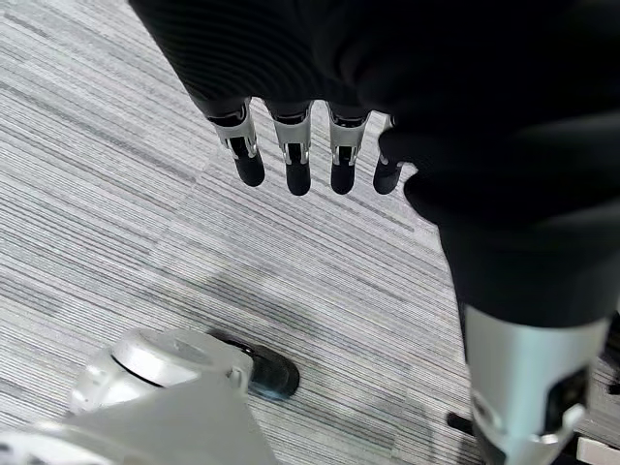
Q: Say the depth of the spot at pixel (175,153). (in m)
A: 0.54 m
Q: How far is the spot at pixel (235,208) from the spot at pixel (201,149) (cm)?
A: 12 cm
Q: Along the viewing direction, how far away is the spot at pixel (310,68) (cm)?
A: 6 cm
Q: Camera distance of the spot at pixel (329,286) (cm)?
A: 56 cm
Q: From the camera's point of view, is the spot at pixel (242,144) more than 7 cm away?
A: yep
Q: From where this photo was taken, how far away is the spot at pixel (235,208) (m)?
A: 0.55 m
